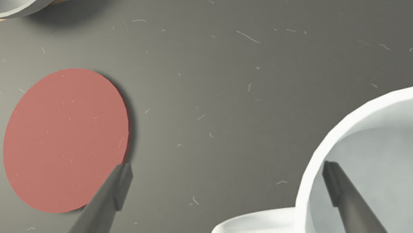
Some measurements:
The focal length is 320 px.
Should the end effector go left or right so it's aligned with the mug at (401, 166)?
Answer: Right
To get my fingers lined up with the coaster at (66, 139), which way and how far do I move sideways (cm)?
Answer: Left by 10.9 cm
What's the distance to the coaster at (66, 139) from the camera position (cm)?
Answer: ~21.1 cm
